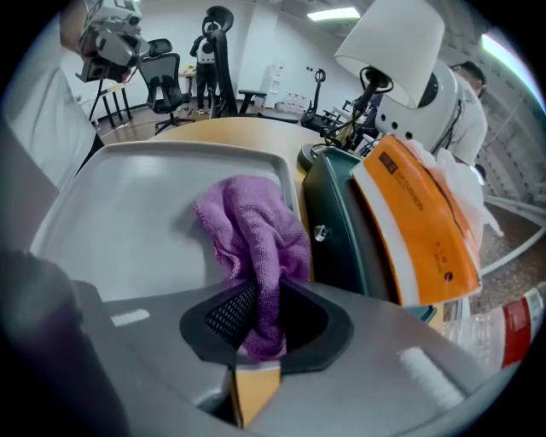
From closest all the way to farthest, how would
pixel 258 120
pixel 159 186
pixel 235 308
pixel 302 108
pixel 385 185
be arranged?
1. pixel 235 308
2. pixel 385 185
3. pixel 159 186
4. pixel 258 120
5. pixel 302 108

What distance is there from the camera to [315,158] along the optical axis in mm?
246

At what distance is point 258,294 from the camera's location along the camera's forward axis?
3.71 inches

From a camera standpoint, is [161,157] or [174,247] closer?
[174,247]

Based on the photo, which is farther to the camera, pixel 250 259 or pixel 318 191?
pixel 318 191

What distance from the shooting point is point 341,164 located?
0.161m

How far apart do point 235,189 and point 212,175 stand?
0.076 metres

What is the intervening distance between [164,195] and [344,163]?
25.0 centimetres

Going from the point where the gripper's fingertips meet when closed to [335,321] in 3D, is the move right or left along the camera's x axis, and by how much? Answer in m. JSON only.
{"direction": "right", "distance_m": 0.036}

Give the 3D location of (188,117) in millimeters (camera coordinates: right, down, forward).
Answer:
(-1369, -1581, 1564)

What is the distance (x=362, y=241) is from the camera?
0.323 ft

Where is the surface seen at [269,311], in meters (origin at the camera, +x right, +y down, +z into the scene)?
(-0.003, 0.079, 0.090)

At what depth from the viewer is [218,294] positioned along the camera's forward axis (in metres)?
0.068

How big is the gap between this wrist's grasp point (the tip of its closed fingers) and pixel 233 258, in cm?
3.1

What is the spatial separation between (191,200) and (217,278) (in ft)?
0.323

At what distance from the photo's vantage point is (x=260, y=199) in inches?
4.82

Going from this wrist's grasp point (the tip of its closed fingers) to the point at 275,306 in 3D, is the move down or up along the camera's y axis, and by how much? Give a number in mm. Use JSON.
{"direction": "down", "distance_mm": 22}

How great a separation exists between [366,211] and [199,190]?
0.658 ft

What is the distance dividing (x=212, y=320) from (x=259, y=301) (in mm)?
49

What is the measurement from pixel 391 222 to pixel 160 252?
22.2 centimetres

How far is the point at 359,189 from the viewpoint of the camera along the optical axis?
0.451ft

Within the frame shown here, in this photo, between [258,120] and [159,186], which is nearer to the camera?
[159,186]

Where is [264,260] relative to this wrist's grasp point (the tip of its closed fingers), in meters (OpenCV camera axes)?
(0.000, -0.015, -0.005)

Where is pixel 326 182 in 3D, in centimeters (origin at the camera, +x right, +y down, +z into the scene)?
(6.6, -4.0, 14.8)

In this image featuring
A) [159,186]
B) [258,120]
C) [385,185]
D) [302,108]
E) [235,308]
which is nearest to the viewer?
[235,308]

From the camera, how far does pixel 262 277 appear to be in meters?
0.097

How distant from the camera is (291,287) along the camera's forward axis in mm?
83
